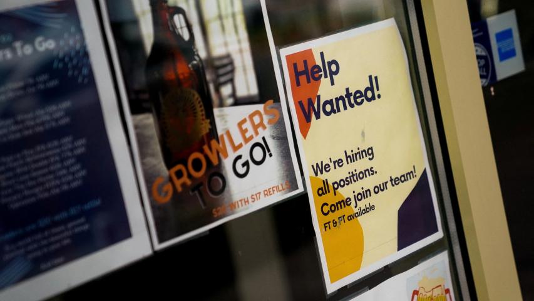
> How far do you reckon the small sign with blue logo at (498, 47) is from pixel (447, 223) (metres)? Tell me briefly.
About 0.289 m.
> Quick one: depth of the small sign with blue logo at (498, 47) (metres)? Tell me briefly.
1.230 m, roughly.
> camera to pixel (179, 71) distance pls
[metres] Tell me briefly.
Roughly 0.866 m.
